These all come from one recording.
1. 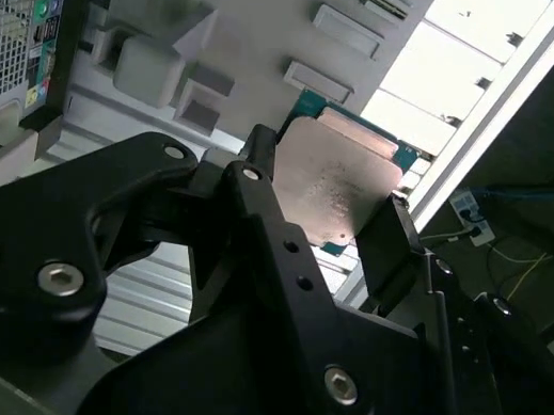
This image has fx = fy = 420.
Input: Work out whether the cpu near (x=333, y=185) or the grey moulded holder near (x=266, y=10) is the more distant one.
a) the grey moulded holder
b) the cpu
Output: a
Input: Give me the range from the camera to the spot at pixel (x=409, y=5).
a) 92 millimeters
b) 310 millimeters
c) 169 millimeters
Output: b
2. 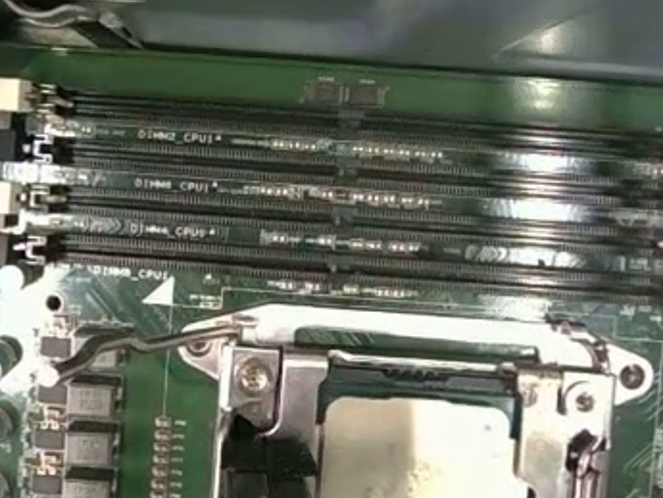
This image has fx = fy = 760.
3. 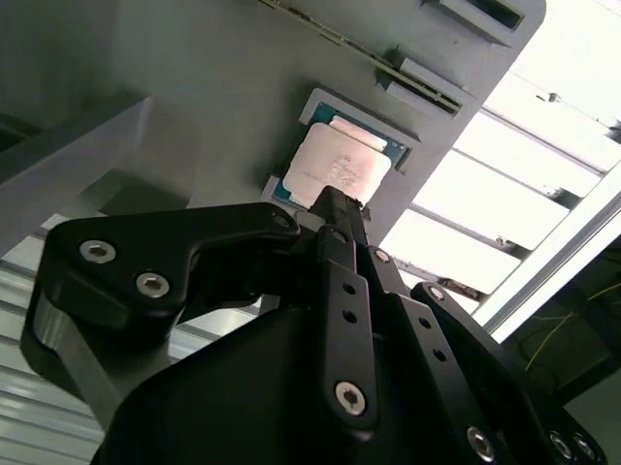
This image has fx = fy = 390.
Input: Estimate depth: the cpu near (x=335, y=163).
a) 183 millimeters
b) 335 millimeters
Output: a
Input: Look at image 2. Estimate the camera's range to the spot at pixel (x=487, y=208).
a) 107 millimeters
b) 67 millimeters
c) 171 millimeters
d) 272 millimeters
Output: c
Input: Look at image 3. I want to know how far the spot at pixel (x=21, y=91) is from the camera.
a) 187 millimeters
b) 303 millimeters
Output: a
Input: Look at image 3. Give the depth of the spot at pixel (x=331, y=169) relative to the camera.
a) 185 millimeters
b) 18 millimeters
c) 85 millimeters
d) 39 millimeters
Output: a
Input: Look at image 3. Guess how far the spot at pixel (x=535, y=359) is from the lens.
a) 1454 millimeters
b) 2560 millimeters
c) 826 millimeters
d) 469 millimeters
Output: a
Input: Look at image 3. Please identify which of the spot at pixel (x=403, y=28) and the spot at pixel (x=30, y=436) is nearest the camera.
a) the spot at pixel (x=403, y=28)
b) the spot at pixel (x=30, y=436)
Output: a
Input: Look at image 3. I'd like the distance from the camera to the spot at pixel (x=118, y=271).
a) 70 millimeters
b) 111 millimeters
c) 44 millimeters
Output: a
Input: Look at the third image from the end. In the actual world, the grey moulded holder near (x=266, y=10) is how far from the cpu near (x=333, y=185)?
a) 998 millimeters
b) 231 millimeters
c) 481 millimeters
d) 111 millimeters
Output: b
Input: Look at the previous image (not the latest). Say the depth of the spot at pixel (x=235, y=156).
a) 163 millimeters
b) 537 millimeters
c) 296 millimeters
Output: a
